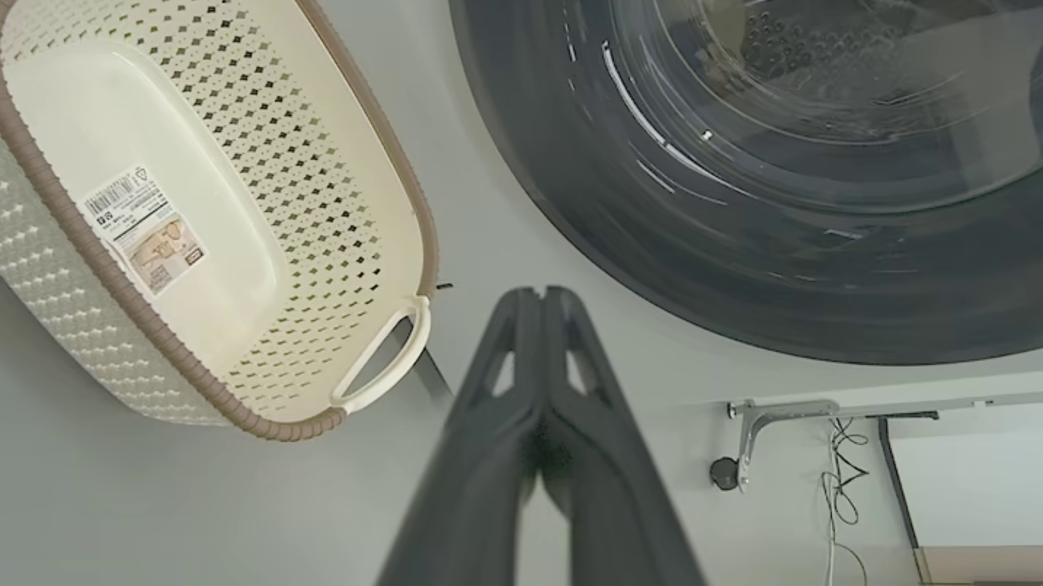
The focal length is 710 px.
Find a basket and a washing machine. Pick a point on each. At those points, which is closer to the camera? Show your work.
Basket: at (170, 167), depth ≈ 50.5 cm
Washing machine: at (895, 12), depth ≈ 43.3 cm
Depths: 43.3 < 50.5
Answer: washing machine
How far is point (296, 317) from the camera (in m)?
0.531
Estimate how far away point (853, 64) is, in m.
0.457
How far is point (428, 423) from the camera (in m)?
0.684
